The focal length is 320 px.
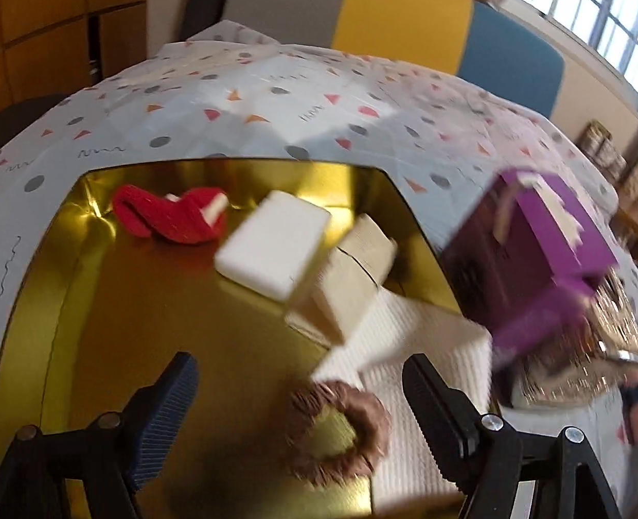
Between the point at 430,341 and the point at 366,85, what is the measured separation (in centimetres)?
55.1

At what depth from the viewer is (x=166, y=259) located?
226 millimetres

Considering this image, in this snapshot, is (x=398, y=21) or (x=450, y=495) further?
(x=398, y=21)

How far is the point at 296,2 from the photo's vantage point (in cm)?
72.1

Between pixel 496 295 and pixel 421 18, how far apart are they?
3.022ft

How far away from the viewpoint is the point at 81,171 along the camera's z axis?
284mm

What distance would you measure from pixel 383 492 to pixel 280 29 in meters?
1.058

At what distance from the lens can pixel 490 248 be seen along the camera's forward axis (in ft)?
0.631

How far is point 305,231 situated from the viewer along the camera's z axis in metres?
0.243

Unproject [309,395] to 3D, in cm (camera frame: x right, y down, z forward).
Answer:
(-0.4, 7.4, 16.1)

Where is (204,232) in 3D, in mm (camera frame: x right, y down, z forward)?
(-84, -20, 221)

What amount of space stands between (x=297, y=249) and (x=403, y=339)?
3.94 inches

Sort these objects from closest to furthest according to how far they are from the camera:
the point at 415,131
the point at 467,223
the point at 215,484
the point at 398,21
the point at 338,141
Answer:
1. the point at 215,484
2. the point at 467,223
3. the point at 338,141
4. the point at 415,131
5. the point at 398,21

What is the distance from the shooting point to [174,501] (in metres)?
0.121

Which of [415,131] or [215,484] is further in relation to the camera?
[415,131]

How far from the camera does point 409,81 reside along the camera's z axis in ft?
2.410

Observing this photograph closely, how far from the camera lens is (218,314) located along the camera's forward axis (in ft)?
0.672

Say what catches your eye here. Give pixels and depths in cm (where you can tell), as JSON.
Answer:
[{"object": "white towel", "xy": [443, 349], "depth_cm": 16.9}, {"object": "multicoloured chair", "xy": [384, 13], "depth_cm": 70.8}, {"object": "brown fuzzy ring", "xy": [338, 430]}, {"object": "white sponge block", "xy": [271, 242], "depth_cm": 22.7}, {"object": "purple box", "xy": [544, 260], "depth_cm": 14.2}, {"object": "beige sponge block", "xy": [348, 280], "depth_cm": 20.9}]
